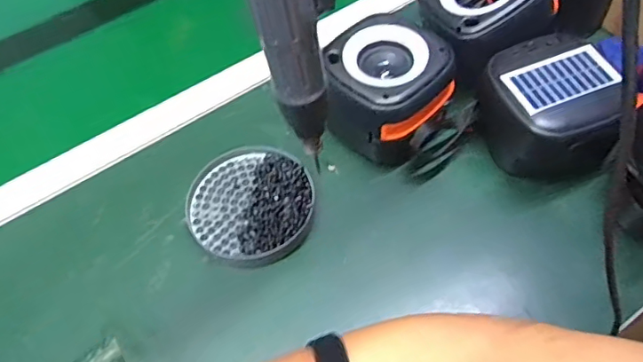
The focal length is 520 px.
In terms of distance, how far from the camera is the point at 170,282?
17.68 inches

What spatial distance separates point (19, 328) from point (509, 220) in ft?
1.43

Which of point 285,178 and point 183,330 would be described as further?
point 285,178

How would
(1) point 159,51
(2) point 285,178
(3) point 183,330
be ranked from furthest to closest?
(1) point 159,51 > (2) point 285,178 > (3) point 183,330

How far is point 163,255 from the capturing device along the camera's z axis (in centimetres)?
46.2

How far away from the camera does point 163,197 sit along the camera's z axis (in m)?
0.49

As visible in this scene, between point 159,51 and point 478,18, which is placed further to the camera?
point 159,51

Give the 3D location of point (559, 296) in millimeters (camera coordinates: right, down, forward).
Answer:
(204, 99, 444)

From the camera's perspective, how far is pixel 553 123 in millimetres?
419

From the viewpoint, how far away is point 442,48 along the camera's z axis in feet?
1.50

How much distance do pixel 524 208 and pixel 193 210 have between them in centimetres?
30.1

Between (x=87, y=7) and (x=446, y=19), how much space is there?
1.19 m

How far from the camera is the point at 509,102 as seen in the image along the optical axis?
0.43 m

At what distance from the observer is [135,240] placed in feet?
1.55

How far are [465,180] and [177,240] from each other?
27.2 centimetres

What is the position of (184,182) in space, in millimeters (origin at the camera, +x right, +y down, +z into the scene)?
(-132, 1, 499)

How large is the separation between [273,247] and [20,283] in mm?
228

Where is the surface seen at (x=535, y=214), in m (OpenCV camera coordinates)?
(0.193, 0.030, 0.470)

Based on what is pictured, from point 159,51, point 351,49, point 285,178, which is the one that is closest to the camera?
point 285,178

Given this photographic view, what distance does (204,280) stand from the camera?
0.45 m

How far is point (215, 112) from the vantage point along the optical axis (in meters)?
0.55

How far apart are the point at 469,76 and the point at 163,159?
1.006ft

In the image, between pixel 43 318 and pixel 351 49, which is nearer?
pixel 43 318
